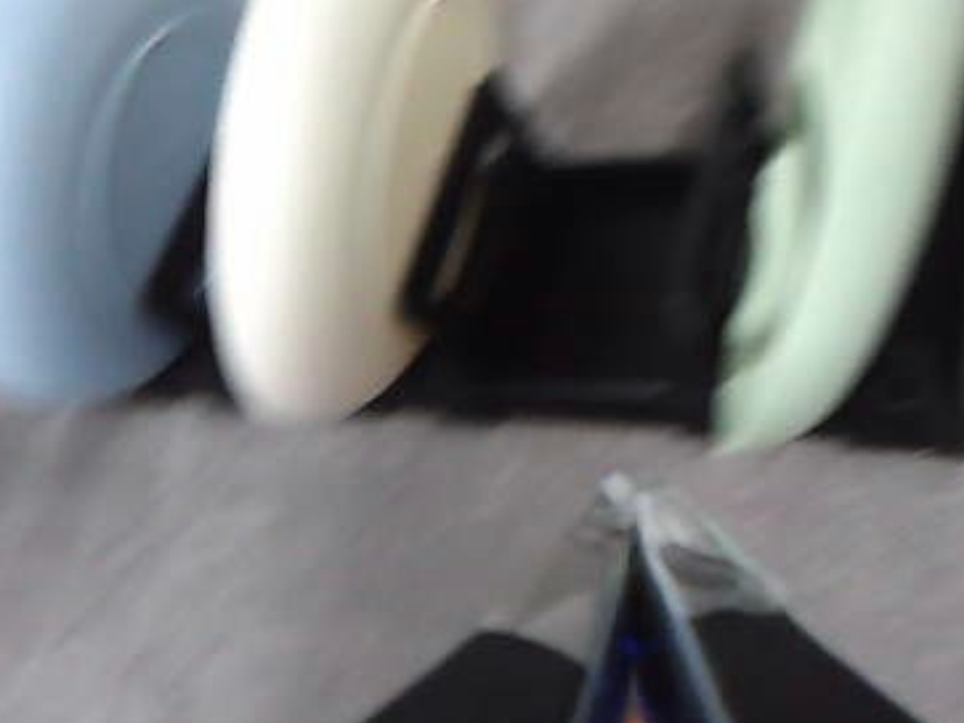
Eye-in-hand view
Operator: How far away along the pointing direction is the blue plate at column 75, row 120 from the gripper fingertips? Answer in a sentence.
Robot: Looking down the gripper's axis, the fingertips are behind the blue plate at column 75, row 120 by 28.4 cm.
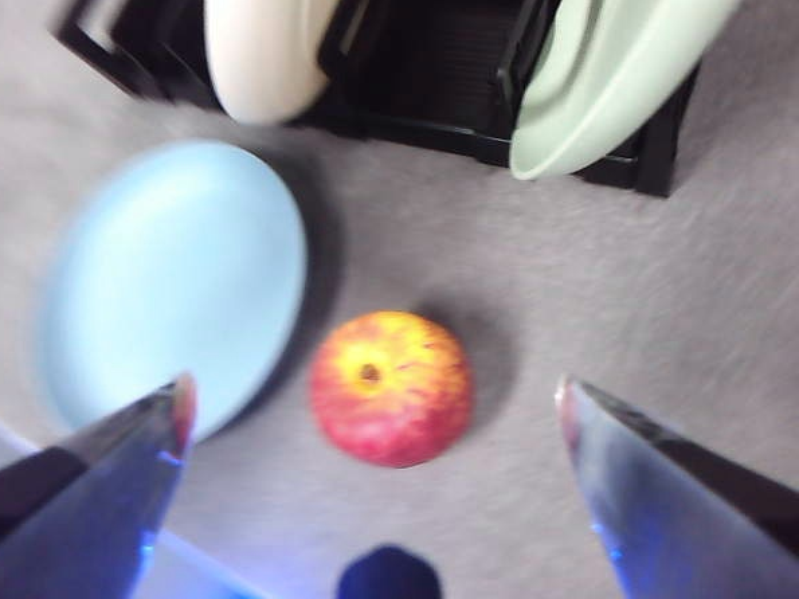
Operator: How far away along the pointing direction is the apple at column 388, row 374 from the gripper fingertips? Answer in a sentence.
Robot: Looking down the gripper's axis, the fingertips are behind the apple at column 388, row 374 by 10.8 cm.
